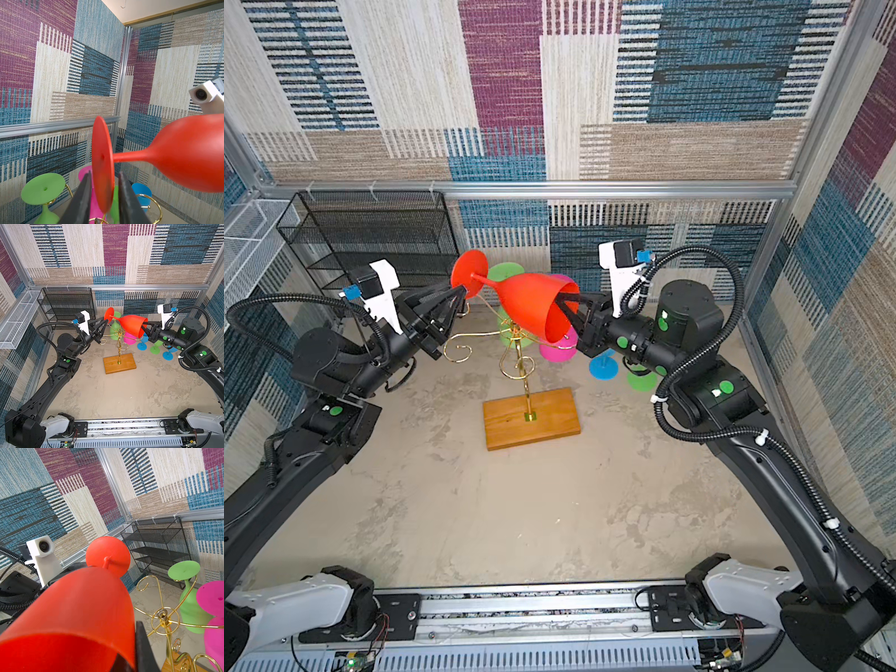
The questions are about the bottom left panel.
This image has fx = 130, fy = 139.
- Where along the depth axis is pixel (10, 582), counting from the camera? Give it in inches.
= 11.3
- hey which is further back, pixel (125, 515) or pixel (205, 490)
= pixel (125, 515)
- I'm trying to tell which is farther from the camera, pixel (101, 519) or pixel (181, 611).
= pixel (101, 519)
